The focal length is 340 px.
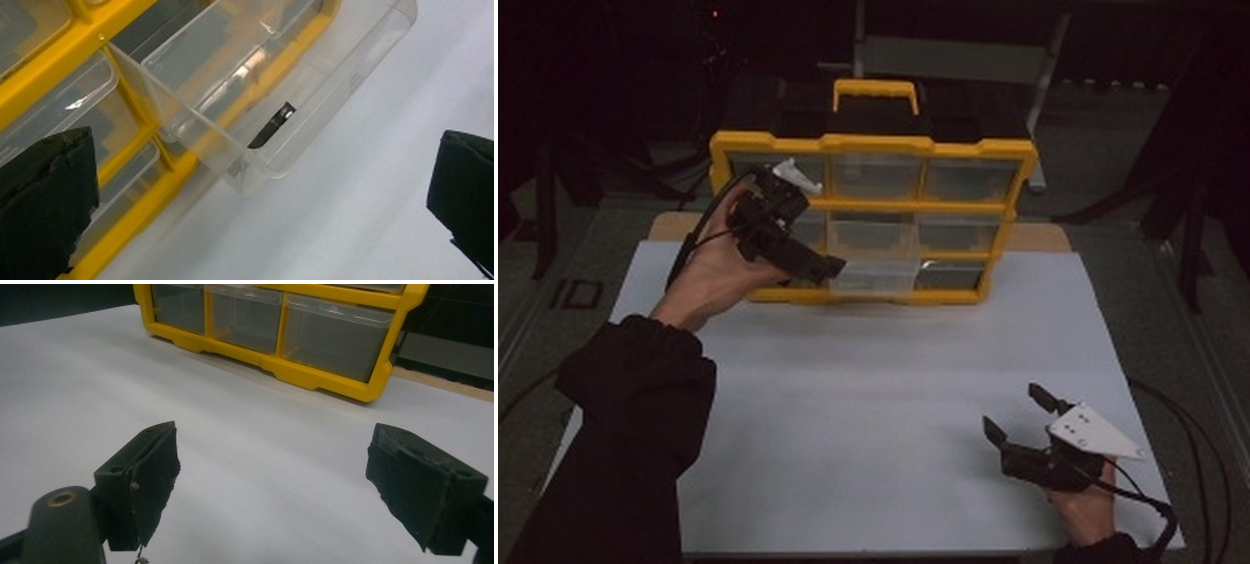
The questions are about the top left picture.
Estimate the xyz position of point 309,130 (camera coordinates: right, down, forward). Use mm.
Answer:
(25, -4, 142)

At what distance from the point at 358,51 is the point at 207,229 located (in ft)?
0.72

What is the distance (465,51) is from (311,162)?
230mm

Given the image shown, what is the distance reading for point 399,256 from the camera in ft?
1.02

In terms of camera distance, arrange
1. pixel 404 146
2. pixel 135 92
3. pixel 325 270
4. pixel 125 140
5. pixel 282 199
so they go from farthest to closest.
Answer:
pixel 404 146 > pixel 282 199 > pixel 325 270 > pixel 125 140 > pixel 135 92

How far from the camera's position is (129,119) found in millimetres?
207

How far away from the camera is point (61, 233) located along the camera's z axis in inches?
2.76

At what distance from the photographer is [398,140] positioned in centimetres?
35.4

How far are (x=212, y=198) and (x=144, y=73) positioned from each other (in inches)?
7.74

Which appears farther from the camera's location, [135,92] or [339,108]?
[135,92]

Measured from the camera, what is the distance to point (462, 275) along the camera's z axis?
306 mm

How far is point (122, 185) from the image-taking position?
0.23 m

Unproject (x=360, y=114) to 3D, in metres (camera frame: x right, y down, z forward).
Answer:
(0.118, -0.027, 0.364)

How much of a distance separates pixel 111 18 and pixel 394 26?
0.430 ft

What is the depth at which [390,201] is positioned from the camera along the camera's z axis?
1.081ft

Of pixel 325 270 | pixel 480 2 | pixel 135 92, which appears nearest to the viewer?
pixel 135 92

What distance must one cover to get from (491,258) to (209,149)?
0.12 metres

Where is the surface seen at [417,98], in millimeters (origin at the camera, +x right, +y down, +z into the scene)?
(181, -44, 373)

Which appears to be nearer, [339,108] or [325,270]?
[339,108]

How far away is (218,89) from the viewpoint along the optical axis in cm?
25.7

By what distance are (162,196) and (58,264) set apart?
9.34 inches

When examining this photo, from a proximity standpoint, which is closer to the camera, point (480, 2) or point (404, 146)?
point (404, 146)

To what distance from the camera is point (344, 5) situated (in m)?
0.20
